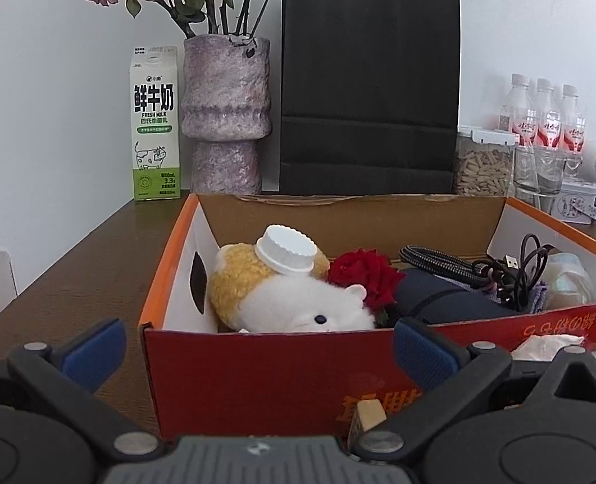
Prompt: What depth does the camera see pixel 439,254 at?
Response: 386 millimetres

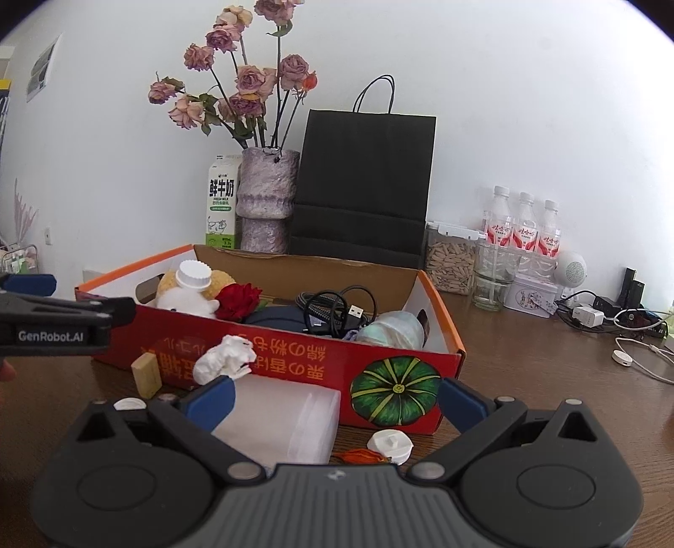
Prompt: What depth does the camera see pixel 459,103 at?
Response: 540 millimetres

